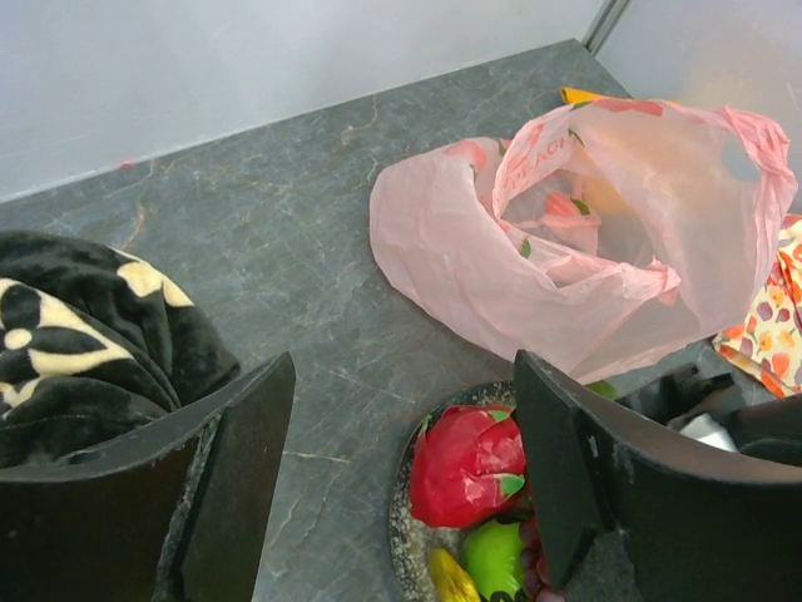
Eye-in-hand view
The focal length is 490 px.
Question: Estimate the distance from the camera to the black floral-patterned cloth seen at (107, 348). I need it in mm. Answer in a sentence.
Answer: From the viewpoint of this photo, the black floral-patterned cloth seen at (107, 348) is 391 mm away.

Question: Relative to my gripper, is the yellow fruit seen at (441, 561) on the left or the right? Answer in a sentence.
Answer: With the gripper as reference, the yellow fruit seen at (441, 561) sits to the right.

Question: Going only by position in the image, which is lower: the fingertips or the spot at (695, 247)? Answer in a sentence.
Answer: The fingertips are lower in the image.

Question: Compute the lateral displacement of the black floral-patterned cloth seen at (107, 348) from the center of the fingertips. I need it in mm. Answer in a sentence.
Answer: To be in line with the black floral-patterned cloth seen at (107, 348), the fingertips should slide 240 mm left.

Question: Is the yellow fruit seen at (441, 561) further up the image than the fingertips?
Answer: No.

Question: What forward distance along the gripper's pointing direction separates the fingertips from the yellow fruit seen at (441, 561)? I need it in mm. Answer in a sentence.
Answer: The approach depth from the fingertips to the yellow fruit seen at (441, 561) is about 8 mm.

